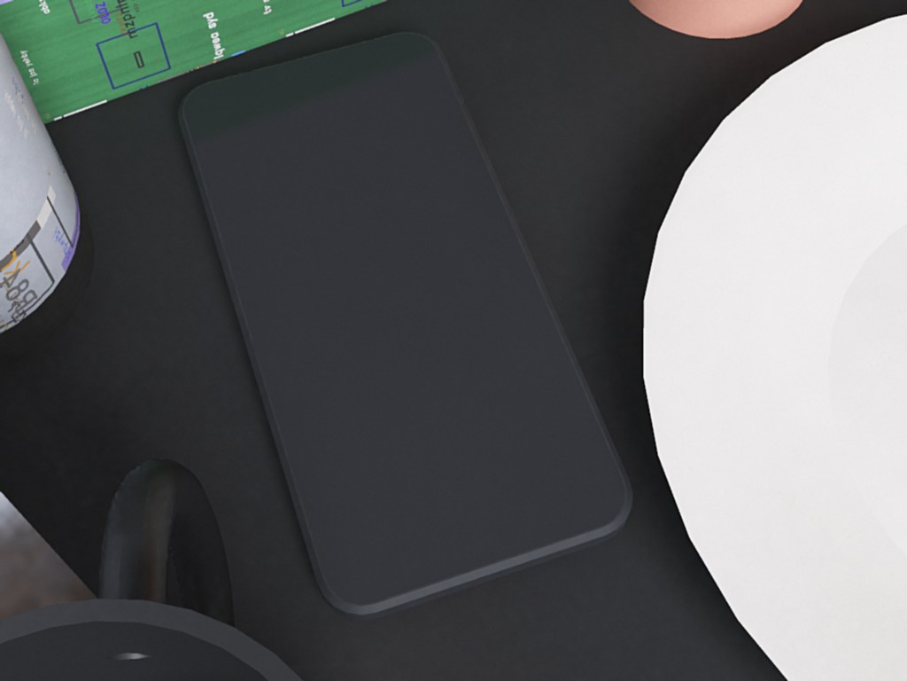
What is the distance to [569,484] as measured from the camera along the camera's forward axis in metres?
0.28

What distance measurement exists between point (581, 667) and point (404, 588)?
0.04m

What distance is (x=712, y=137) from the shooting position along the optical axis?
1.020ft

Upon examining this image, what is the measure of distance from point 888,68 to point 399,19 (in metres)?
0.14

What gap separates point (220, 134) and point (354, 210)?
4.4cm

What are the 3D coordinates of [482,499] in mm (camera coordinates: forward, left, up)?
(282, -7, -36)

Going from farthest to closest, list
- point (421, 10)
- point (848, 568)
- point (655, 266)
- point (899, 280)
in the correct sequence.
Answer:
point (421, 10), point (899, 280), point (655, 266), point (848, 568)

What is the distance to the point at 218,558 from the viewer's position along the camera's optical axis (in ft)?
0.78

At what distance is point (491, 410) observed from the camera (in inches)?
11.50

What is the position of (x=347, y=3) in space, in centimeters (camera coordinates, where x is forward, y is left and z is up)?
(35.4, 3.0, 9.7)

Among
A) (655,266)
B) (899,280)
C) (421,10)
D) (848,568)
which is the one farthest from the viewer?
(421,10)

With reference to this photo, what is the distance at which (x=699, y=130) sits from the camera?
34.0cm

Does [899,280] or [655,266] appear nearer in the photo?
[655,266]

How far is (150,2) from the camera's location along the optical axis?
1.050 feet

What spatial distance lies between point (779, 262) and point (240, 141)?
0.14 meters

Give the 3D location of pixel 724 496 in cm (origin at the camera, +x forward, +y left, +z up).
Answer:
(27.1, -6.0, -3.4)

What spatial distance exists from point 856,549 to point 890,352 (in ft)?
0.18

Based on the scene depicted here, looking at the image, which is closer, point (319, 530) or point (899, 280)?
point (319, 530)

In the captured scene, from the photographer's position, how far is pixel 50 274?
294mm

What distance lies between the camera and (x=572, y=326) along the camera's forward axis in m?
0.31

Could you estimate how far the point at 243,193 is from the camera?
32.0cm

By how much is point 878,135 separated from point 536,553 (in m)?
0.15
